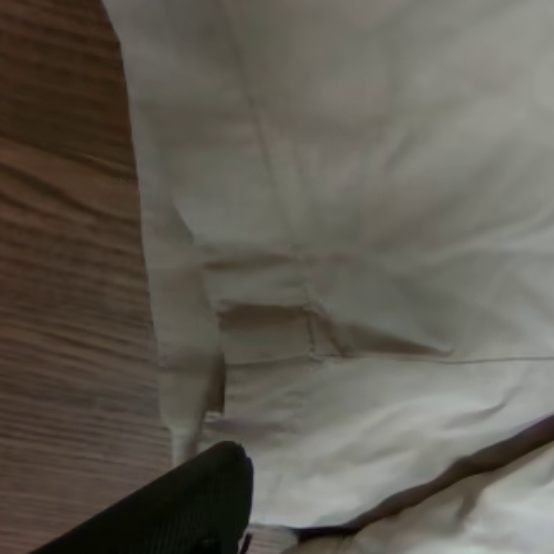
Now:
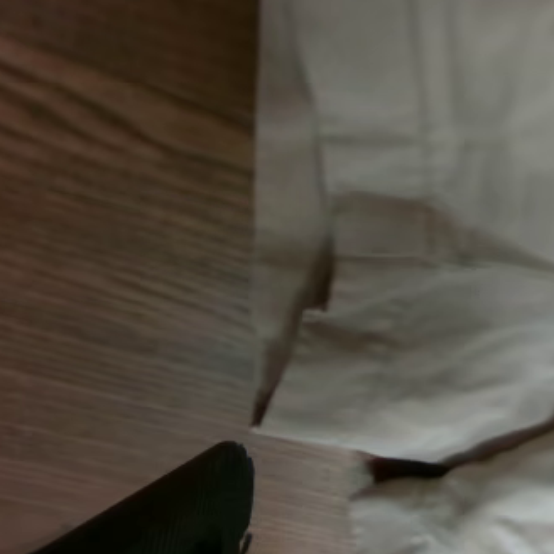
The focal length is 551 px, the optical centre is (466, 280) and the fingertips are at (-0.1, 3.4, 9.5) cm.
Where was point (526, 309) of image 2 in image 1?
[408, 387]
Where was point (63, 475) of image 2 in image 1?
out of view
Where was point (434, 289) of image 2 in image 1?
[324, 379]
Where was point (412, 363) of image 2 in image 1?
[313, 445]
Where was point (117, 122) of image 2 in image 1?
[51, 191]
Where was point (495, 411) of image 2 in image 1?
[394, 475]
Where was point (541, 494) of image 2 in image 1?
[440, 544]
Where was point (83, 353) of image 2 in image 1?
[18, 409]
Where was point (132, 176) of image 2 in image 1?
[66, 239]
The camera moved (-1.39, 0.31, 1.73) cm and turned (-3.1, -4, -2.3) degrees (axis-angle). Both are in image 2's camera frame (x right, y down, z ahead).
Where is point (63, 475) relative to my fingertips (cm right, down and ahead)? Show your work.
In image 1: out of view, so can't triangulate
Estimated depth ≈ 18.6 cm
Right of the camera ≈ -13.8 cm
Down from the camera ≈ 6.7 cm
From the fingertips = (right, down, depth) − fingertips = (-13.8, 6.7, 18.6) − (-0.1, 3.4, 9.5) = (-13.7, 3.3, 9.1) cm
Between the fingers? no
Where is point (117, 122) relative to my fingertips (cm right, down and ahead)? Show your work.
In image 1: (51, 191)
Lens distortion: small
Without the rotation = (51, 191) rotated by (3.1, 4, 2.3) degrees = (109, 150)
Parallax in y = 150 − 122 = 28 px
Pixels from centre = 150 − 280 = -130 px
Depth = (focal length × move down − pixels from centre × move ahead) / parallax = (551 × 0.31 − (-130) × 1.73) / 28 = (170.81 − (-224.9)) / 28 = 395.71 / 28 = 14.1 cm
Right of the camera ≈ -9.1 cm
Down from the camera ≈ -4.1 cm
From the fingertips = (right, down, depth) − fingertips = (-9.1, -4.1, 14.1) − (-0.1, 3.4, 9.5) = (-9.0, -7.5, 4.6) cm
Between the fingers? no
